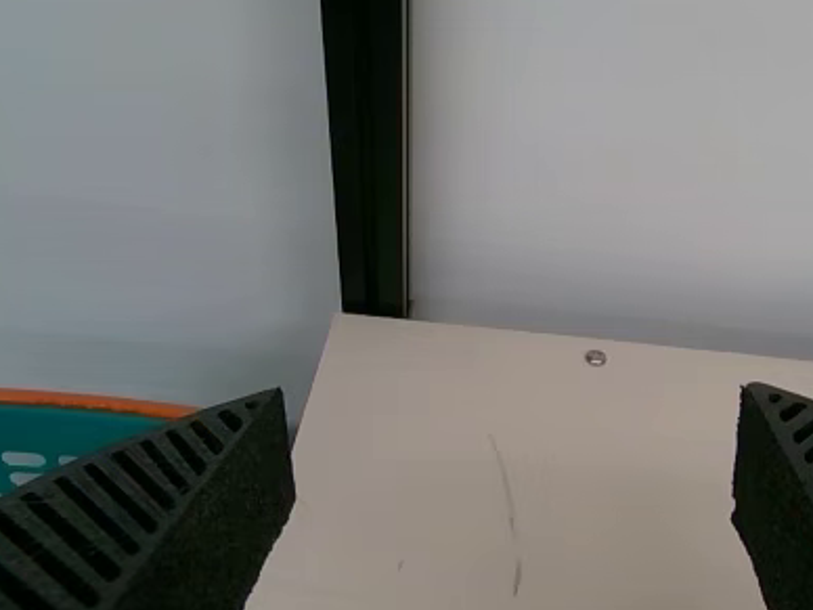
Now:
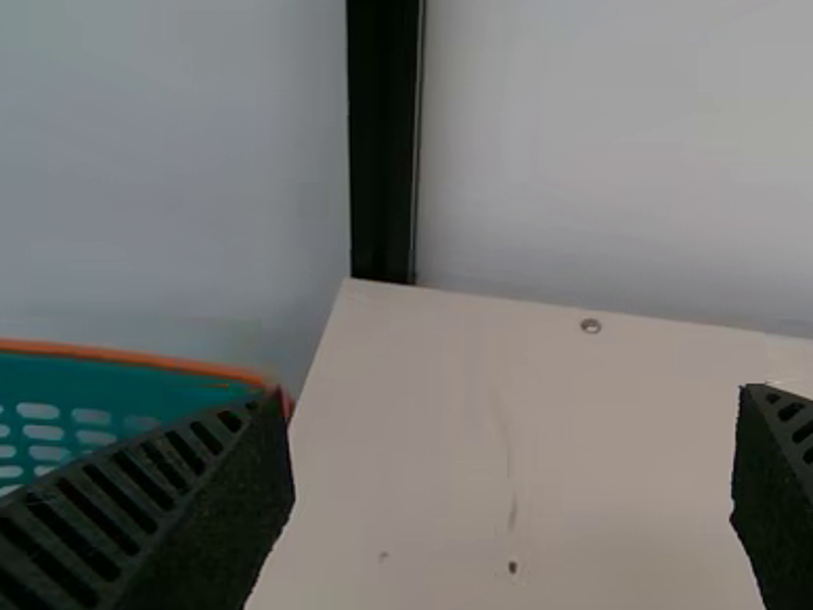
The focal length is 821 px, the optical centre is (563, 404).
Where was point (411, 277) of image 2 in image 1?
[406, 310]
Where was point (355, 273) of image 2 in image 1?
[346, 307]
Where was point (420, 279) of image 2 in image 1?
[415, 312]
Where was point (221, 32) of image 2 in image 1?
[191, 63]
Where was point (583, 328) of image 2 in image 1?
[587, 359]
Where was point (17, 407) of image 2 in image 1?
[2, 456]
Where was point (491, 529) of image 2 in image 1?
[495, 598]
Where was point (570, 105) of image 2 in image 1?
[567, 127]
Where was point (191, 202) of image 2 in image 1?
[172, 236]
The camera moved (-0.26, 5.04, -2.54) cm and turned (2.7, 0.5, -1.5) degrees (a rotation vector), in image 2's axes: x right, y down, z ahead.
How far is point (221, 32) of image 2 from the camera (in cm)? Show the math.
Match in image 1: (191, 63)
Lens distortion: small
With the camera's turn undone = (191, 63) rotated by (-2.7, -0.5, 1.5) degrees = (198, 97)
Disparity in y = 97 - 32 = 65 px
Pixels from centre = 97 - 404 = -307 px
Depth = (focal length × move down - pixels from centre × move ahead) / disparity = (821 × 5.04 - (-307) × (-2.54)) / 65 = (4137.84 - 779.78) / 65 = 3358.06 / 65 = 51.7 cm
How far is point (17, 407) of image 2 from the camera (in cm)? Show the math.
Match in image 1: (2, 456)
Lens distortion: too large to triangulate
Depth ≈ 58.9 cm
